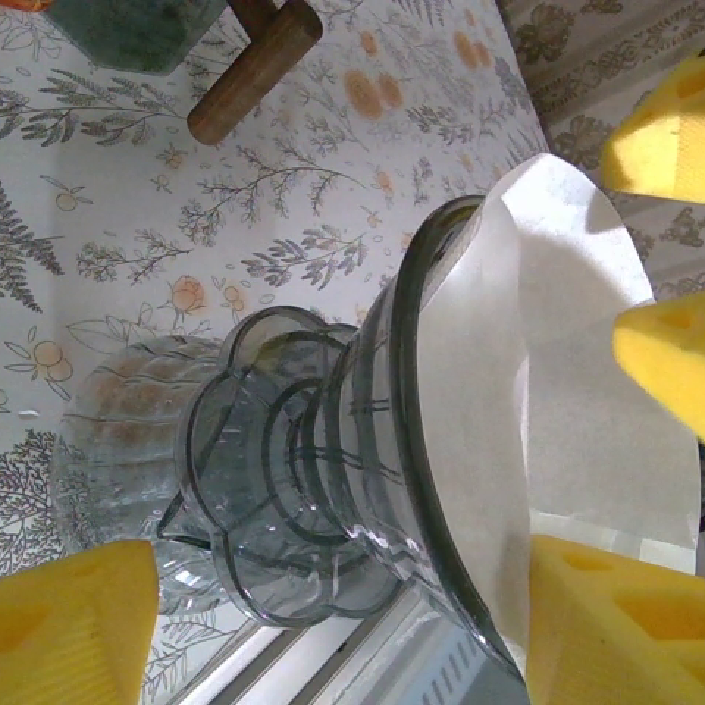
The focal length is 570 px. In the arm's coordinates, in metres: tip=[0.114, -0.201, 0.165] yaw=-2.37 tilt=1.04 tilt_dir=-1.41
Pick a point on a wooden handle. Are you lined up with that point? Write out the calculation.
Wooden handle: at (294, 30)
Going straight down, the gripper lands at: (331, 562)
Error right in the image ~ 0.042 m (as if seen from straight overhead; perspective puts the point's pixel left of the landing spot)
Error up in the image ~ 0.199 m
Image right, in the arm's axes = (cos(yaw), sin(yaw)) = (cos(-2.37), sin(-2.37)) = (-0.717, -0.697)
Image up, in the arm's axes = (-sin(yaw), cos(yaw)) = (0.697, -0.717)
Move = error right * image right + error up * image up = 0.042 * (-0.717, -0.697) + 0.199 * (0.697, -0.717) = (0.109, -0.172) m
New position = tip + move = (0.114, -0.201) + (0.109, -0.172) = (0.223, -0.373) m
Length of the move = sqrt(0.109**2 + (-0.172)**2) = 0.204 m
Lined up (within 0.02 m)? 0.204 >= 0.02, so no
